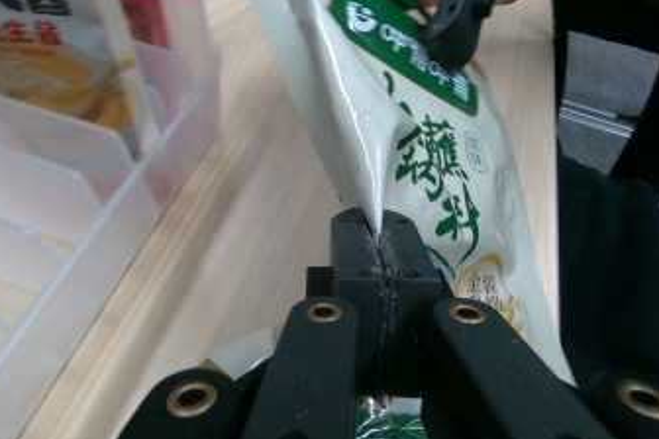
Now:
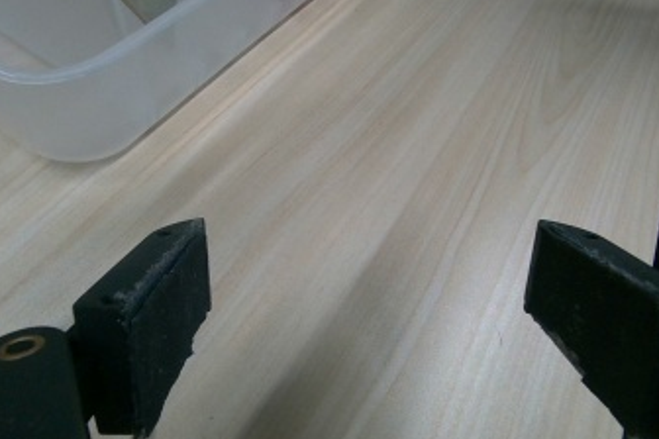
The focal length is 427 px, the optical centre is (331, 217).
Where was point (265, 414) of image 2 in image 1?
out of view
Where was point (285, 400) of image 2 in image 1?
out of view
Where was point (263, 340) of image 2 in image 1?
out of view
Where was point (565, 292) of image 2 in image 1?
on the gripper
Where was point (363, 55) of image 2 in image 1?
[234, 245]
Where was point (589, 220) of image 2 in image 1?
hidden
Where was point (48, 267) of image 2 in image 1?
out of view
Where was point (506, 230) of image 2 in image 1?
hidden
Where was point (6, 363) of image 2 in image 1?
on the gripper
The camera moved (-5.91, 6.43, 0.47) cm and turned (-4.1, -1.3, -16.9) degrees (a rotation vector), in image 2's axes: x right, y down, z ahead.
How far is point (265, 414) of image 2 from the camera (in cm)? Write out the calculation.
Match in image 1: out of view, so can't triangulate
Depth ≈ 12.9 cm
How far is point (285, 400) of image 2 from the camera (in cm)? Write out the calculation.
Match in image 1: out of view, so can't triangulate
Depth ≈ 13.2 cm
